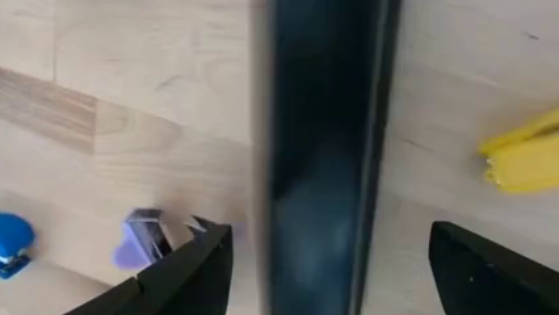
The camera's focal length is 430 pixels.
Query: From where the camera stands, is the spot at (118, 173) or the long black stapler at (319, 125) closer? Format: JSON
Result: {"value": "long black stapler at (319, 125)"}
Query: Where along the depth axis is the spot at (259, 222), counting from the camera in cm? No need to be exact. Format: JSON
Result: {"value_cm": 18}
Query: Measure how far the long black stapler at (319, 125) and the spot at (259, 222) are from each other. Use cm. No need to be exact. Format: JSON
Result: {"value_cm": 9}
Query: What's the camera's distance to the spot at (261, 225) in cm? No need to be exact. Format: JSON
Result: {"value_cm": 18}
Query: checking depth order, the spot at (534, 95) or the spot at (501, 284) nearer the camera? Format: JSON
Result: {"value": "spot at (501, 284)"}
Query: Estimate the camera's range to the spot at (243, 37). Use cm. No need to be exact. Format: JSON
Result: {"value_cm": 16}
Query: Quick one: depth of the spot at (496, 217) in cm? No need to be exact. Format: JSON
Result: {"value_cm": 15}
